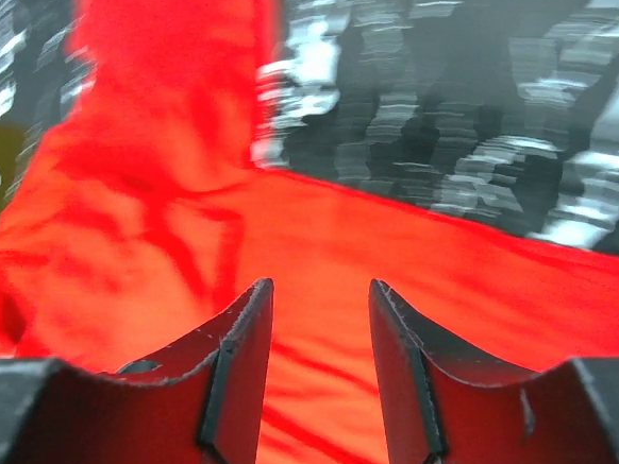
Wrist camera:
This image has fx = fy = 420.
the depth at point (395,102)? No need to be exact. Don't use digits. twenty-seven centimetres
Where along the depth axis is point (24,218), counting from the camera? No need to be exact. Don't use digits. thirty-seven centimetres
Compute the depth of point (341,114) in camera coordinates. No need to be exact. Don't use digits. twenty-eight centimetres
Depth estimate for point (351,26), please. No need to be exact. Don't use digits. twenty-seven centimetres
please estimate depth for point (505,337)
No need to be exact. Don't use digits. twenty-six centimetres
How far away from the viewer does point (432,318) sit? No need to be exact. Don't use digits. twenty-seven centimetres
